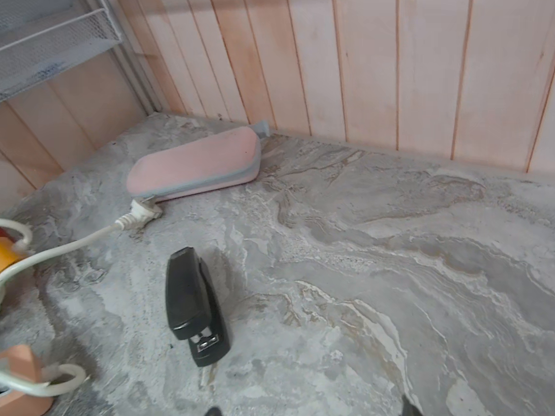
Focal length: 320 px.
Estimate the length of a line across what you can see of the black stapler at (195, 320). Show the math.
True size ≈ 10.1 cm
Opposite edges: (173, 253), (210, 363)
Apparent size = √((210 − 173)² + (363 − 253)²) = 116 px
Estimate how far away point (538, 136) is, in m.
0.321
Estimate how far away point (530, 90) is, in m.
0.304
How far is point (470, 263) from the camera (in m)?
0.264
